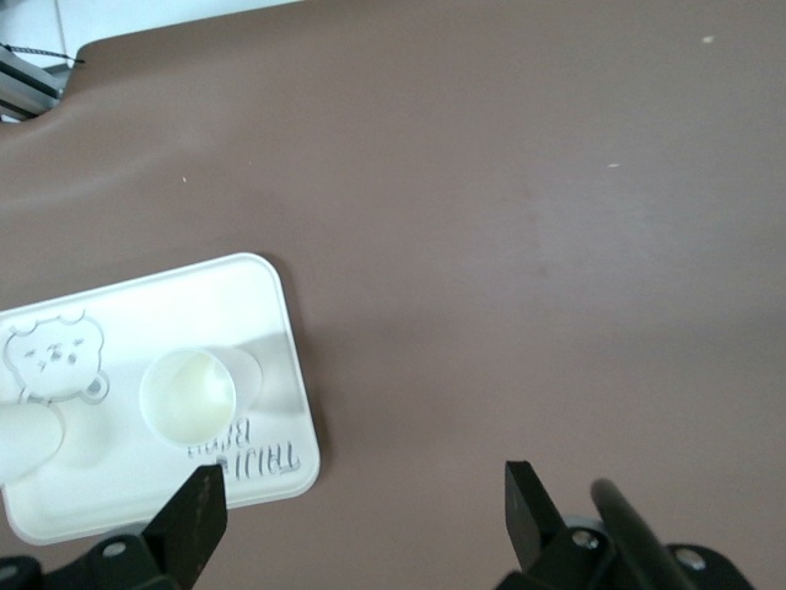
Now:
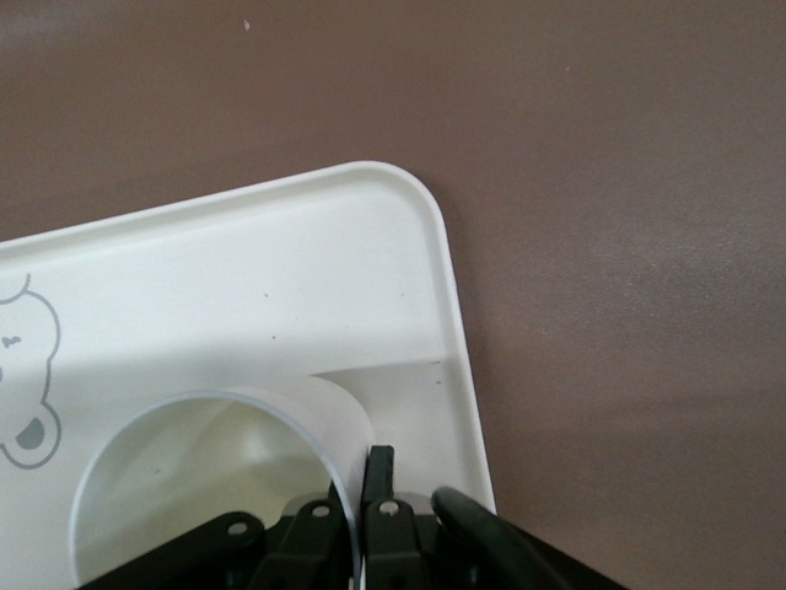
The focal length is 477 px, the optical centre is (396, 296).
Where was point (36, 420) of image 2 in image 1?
[96, 379]
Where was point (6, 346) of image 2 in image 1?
[77, 344]
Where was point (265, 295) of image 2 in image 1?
[203, 314]
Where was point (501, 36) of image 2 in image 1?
[305, 188]
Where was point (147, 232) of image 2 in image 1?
[143, 286]
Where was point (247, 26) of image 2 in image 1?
[184, 180]
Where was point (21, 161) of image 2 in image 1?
[73, 250]
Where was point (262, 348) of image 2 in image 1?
[203, 339]
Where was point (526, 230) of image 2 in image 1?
[318, 280]
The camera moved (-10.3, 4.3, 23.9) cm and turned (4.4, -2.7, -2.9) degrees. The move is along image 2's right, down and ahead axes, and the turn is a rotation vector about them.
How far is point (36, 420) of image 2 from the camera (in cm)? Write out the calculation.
Same point in image 1: (96, 379)
Lens distortion: small
With the camera's turn undone = (96, 379) rotated by (-4.4, 2.7, 2.9) degrees = (118, 400)
Shift in x = 118 - 36 = 82 px
Pixels from centre = 118 - 396 = -278 px
Depth = (focal length · move right - pixels from centre · move ahead) / shift = (477 · (-10.3) - (-278) · 23.9) / 82 = (-4913.1 - (-6644.2)) / 82 = 1731.1 / 82 = 21.1 cm
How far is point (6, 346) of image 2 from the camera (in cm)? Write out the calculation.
Same point in image 1: (77, 344)
Lens distortion: small
With the camera's turn undone = (77, 344) rotated by (-4.4, 2.7, 2.9) degrees = (103, 364)
Shift in x = 103 - 6 = 97 px
Pixels from centre = 103 - 396 = -293 px
Depth = (focal length · move right - pixels from centre · move ahead) / shift = (477 · (-10.3) - (-293) · 23.9) / 97 = (-4913.1 - (-7002.7)) / 97 = 2089.6 / 97 = 21.5 cm
